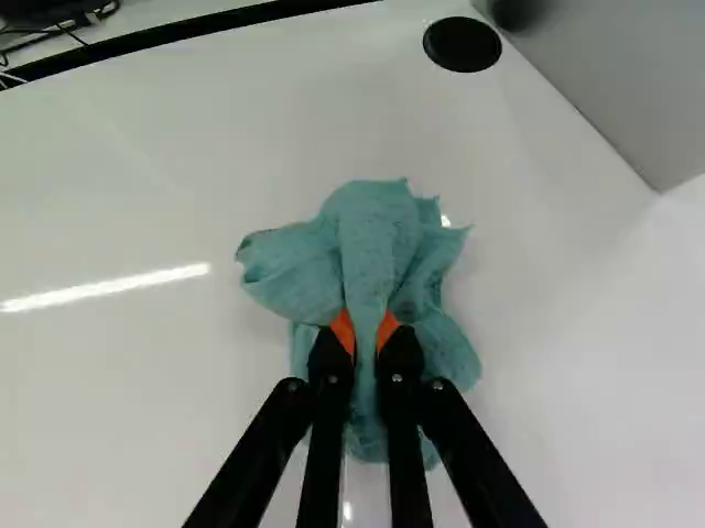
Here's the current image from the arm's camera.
### How far apart are the spot at <362, 105> and the spot at <472, 415> in real space, point to point? Roughly is fine.
The spot at <362, 105> and the spot at <472, 415> sit about 11 inches from each other.

### Report the depth value at the spot at <307, 169>. Roughly is fine.
In this image, the depth of the spot at <307, 169> is roughly 10 inches.

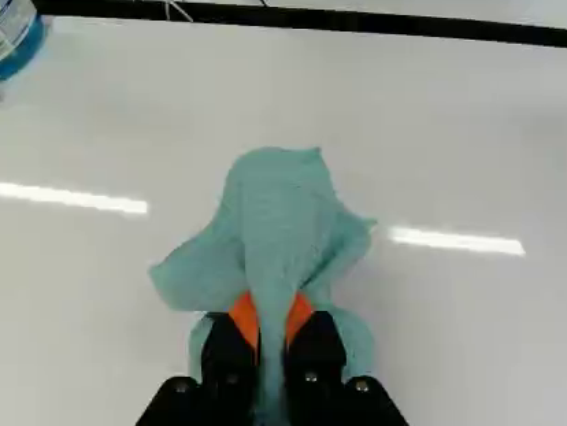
### How far apart are the spot at <177, 228> and the spot at <54, 118> in real space, point to point? Roughly is fine.
The spot at <177, 228> and the spot at <54, 118> sit about 8 inches from each other.

### Report the depth value at the spot at <63, 60>. Roughly is fine.
In this image, the depth of the spot at <63, 60> is roughly 15 inches.

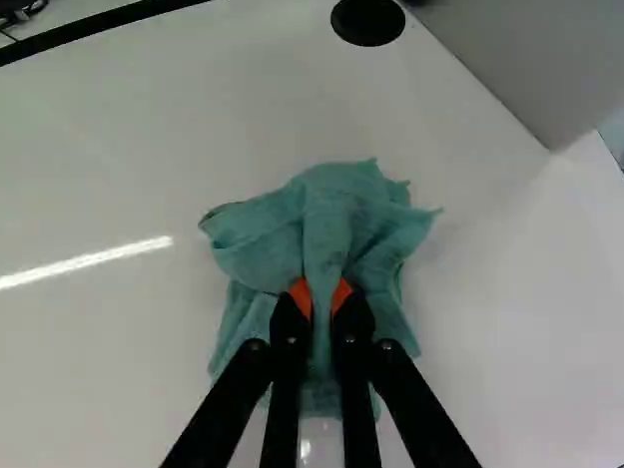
### How far apart are the spot at <455, 226> and the spot at <150, 53> in real space, point to point? Roughly is fine.
The spot at <455, 226> and the spot at <150, 53> sit about 15 inches from each other.

### Report the depth value at the spot at <561, 400>. Roughly is fine.
In this image, the depth of the spot at <561, 400> is roughly 7 inches.

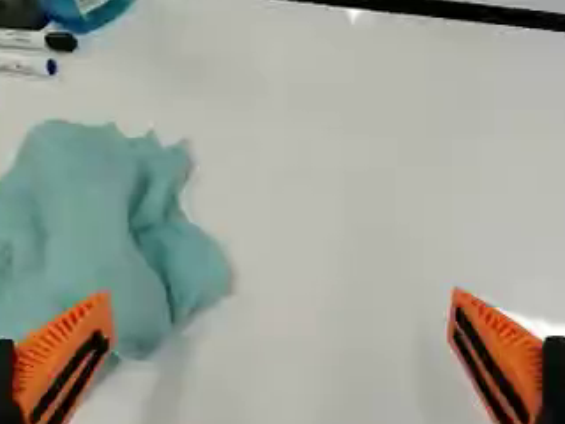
### How far apart are the spot at <336, 39> and the spot at <542, 36> in real space, point to point? Roughly is fine.
The spot at <336, 39> and the spot at <542, 36> sit about 9 inches from each other.

### Report the depth value at the spot at <228, 248>. Roughly is fine.
In this image, the depth of the spot at <228, 248> is roughly 12 inches.

